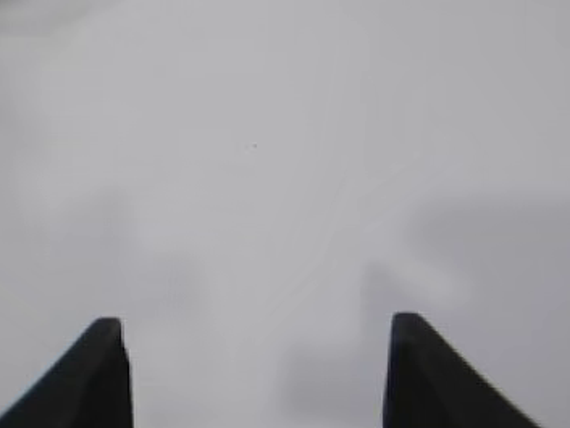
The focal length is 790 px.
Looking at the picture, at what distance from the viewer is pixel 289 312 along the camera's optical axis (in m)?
0.374

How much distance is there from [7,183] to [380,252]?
0.656 ft

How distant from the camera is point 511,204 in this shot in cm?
40.8

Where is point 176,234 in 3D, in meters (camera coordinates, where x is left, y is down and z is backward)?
(0.055, 0.011, -0.399)

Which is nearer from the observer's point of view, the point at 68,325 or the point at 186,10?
the point at 68,325

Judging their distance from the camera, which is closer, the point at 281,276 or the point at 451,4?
the point at 281,276

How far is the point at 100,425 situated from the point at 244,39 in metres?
0.401

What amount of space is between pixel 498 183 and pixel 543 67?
91mm

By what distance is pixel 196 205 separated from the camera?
1.344ft

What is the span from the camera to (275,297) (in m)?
0.379

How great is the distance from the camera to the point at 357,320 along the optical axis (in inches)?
14.64

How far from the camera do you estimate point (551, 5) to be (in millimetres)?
490

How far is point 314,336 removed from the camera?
1.205 feet

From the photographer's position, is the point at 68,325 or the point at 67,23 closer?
the point at 68,325

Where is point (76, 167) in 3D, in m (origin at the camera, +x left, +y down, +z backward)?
(0.113, -0.025, -0.425)

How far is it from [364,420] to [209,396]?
0.224ft

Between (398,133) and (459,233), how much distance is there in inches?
2.75

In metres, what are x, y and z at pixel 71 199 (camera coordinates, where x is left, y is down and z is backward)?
(0.112, -0.008, -0.412)

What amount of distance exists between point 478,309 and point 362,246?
2.46 inches

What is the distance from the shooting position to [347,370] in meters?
0.357

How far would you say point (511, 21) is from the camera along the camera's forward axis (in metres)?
0.483
